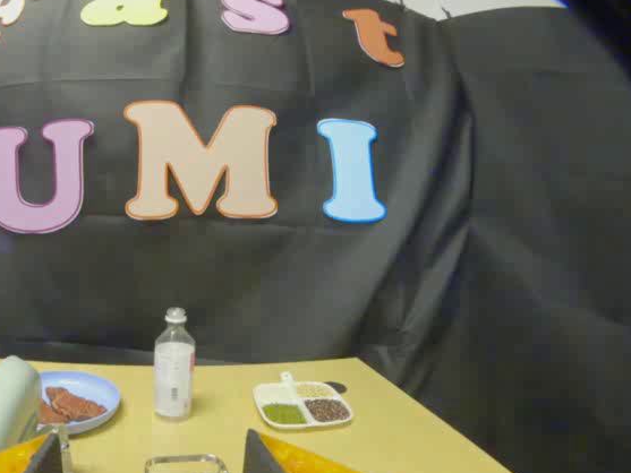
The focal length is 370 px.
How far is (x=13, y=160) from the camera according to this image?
63.0 centimetres

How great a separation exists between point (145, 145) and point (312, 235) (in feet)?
1.571

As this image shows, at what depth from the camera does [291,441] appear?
1.544 ft

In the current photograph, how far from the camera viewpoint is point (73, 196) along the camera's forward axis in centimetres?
69.5

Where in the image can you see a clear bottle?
(173, 366)

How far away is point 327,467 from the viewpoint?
0.098 meters

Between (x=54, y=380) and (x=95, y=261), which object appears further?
(x=95, y=261)

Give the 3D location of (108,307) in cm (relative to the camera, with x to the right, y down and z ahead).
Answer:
(-48.0, 18.7, 75.2)

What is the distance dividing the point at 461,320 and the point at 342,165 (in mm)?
587

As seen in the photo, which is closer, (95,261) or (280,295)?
(95,261)

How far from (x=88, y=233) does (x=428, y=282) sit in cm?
90.8

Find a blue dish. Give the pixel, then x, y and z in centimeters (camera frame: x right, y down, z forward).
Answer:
[78,400], at (-35.6, 29.7, 43.9)

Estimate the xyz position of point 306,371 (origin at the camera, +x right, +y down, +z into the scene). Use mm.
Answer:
(-5, 333, 771)

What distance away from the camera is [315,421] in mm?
516

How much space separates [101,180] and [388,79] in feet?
2.946

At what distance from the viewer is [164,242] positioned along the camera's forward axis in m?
0.808

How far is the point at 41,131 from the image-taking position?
659 mm

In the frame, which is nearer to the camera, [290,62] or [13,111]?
[13,111]

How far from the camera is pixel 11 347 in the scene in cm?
64.4
